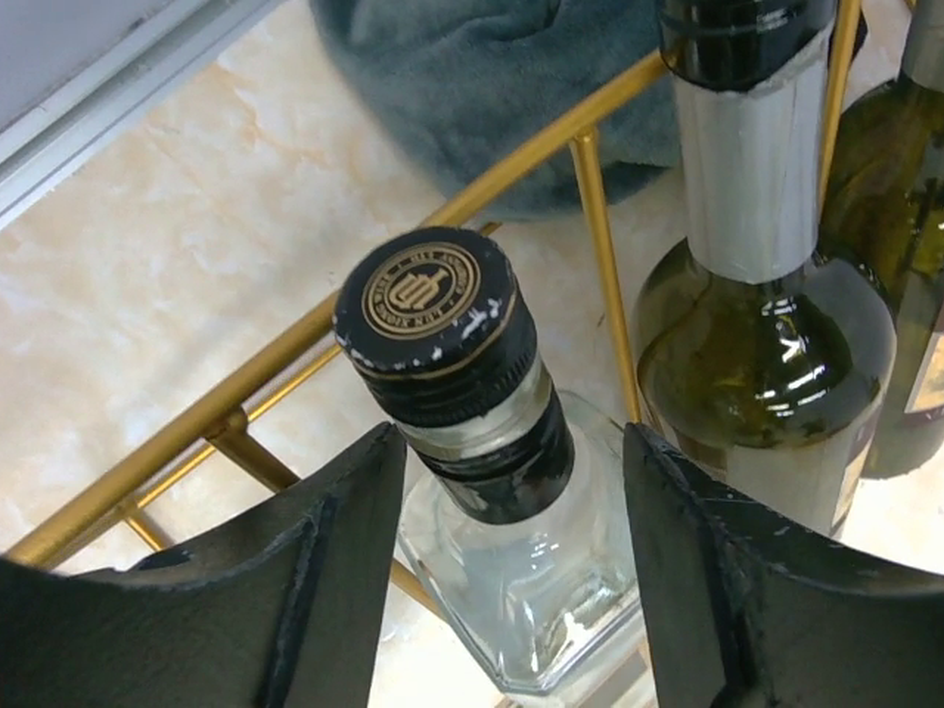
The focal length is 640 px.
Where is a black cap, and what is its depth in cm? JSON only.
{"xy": [437, 339], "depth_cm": 8.4}
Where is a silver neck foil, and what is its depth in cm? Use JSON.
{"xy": [750, 132], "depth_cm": 11.5}
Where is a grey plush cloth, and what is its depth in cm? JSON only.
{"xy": [466, 70], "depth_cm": 25.4}
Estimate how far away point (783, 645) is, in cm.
6.0
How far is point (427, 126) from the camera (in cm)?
27.3
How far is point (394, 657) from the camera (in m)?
0.30
